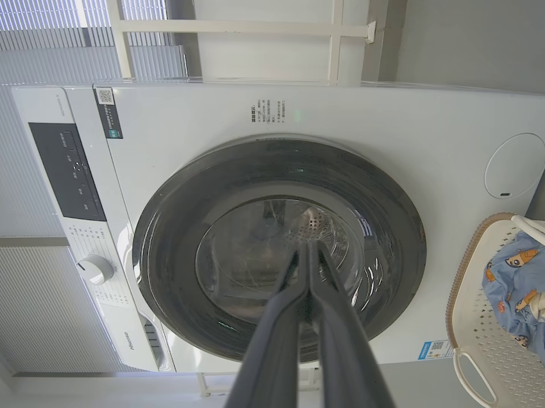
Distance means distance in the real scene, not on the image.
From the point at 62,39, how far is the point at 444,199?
1378mm

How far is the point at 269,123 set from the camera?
0.355 meters

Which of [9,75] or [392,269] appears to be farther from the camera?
[9,75]

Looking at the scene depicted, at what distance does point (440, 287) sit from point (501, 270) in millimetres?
117

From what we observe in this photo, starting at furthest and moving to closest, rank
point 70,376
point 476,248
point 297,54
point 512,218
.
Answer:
1. point 70,376
2. point 297,54
3. point 476,248
4. point 512,218

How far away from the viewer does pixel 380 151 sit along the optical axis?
0.370 metres

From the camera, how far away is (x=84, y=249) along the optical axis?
1.588ft

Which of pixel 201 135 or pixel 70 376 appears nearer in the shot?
pixel 201 135

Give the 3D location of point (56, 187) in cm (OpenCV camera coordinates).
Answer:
(-31.5, -2.4, 43.7)

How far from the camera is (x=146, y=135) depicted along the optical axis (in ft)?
1.210

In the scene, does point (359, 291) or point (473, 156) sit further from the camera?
point (359, 291)

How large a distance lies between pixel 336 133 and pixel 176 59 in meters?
0.959

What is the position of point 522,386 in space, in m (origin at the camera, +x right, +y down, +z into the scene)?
(0.369, 0.273, 0.373)

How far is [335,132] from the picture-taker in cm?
35.9

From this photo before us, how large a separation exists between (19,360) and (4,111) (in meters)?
1.647

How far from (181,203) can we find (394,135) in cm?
29.3

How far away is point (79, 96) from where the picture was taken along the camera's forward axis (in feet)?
1.182

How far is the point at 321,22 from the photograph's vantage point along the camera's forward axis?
0.965 metres

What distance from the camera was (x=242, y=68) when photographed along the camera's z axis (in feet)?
3.574

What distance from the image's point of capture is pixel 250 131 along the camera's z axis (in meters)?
0.361

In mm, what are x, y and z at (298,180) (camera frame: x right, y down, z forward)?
(33, -30, 356)

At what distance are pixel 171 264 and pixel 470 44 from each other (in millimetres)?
746

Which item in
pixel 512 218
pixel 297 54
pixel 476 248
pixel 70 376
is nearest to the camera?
pixel 512 218
